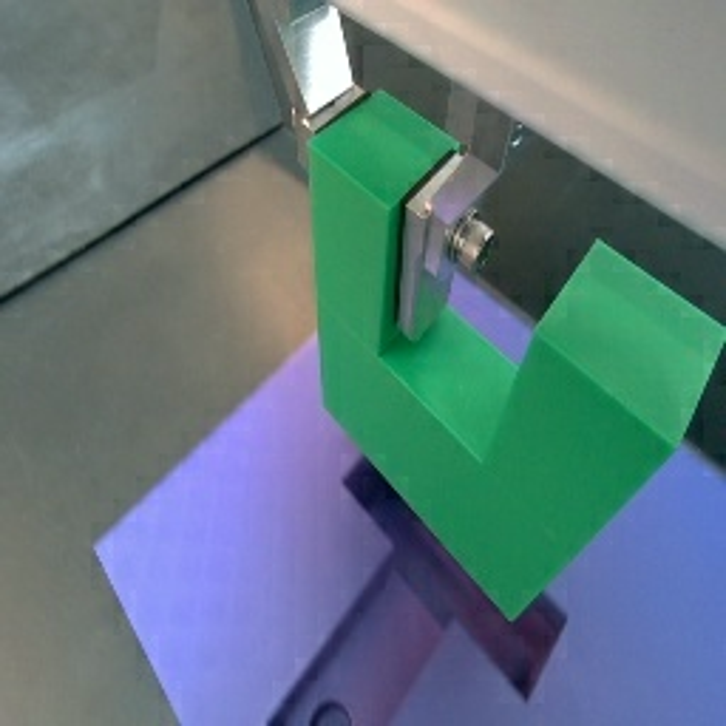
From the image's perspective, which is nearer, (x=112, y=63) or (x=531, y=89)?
(x=531, y=89)

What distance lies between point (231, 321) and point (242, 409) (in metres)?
0.117

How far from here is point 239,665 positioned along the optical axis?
178 millimetres

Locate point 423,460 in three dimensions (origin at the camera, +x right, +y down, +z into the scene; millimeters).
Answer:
(25, 26, 157)

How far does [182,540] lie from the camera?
0.203 meters

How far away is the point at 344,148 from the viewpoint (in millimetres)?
121

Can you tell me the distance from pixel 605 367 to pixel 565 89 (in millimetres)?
45

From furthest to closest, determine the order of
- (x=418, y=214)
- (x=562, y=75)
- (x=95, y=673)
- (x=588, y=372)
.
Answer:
(x=95, y=673), (x=418, y=214), (x=588, y=372), (x=562, y=75)

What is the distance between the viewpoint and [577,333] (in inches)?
3.69

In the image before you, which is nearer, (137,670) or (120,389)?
(137,670)

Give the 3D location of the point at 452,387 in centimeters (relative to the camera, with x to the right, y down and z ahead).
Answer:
(3.1, 0.6, 14.3)

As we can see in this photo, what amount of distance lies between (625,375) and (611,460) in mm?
15

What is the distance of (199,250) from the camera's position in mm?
381

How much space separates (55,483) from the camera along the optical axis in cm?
27.6

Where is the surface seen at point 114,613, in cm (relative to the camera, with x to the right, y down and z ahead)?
(-13.1, 10.3, 23.9)

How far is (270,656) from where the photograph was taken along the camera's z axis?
179 mm

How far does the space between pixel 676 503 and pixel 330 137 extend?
20.6cm

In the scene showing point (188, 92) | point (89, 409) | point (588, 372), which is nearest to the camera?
point (588, 372)

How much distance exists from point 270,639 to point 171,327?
216 mm

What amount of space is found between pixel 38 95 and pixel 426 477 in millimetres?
409

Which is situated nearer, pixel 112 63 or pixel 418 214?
pixel 418 214

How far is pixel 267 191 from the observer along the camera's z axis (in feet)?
1.377

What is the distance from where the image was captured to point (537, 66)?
67 millimetres
